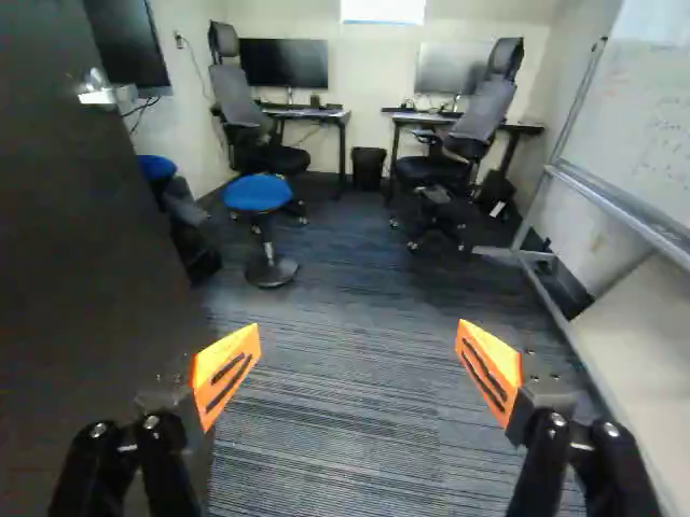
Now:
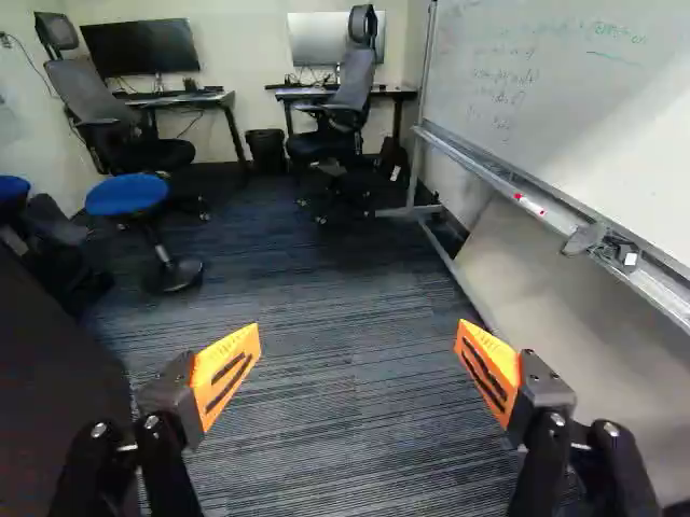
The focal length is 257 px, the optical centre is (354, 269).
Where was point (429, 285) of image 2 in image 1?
[533, 347]
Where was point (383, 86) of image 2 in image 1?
[505, 119]
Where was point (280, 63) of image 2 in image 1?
[401, 88]
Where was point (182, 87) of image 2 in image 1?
[308, 102]
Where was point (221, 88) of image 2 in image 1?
[341, 107]
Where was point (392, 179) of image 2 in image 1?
[492, 215]
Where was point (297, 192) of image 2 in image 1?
[387, 211]
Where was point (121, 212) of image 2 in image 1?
[250, 208]
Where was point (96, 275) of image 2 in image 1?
[209, 256]
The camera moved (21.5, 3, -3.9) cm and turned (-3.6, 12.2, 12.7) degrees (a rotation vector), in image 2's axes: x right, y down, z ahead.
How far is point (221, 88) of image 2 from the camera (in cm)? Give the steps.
In image 1: (341, 107)
Lens distortion: small
Without the rotation = (341, 107) rotated by (3.6, -12.2, -12.7) degrees = (242, 88)
Shift in x = 242 − 221 = 21 px
Pixels from centre = 242 − 354 = -112 px
Depth = (focal length × move right − pixels from centre × move ahead) ÷ shift = (257 × 21.5 − (-112) × (-3.9)) ÷ 21 = (5525.5 − 436.8) ÷ 21 = 5088.7 ÷ 21 = 242.3 cm
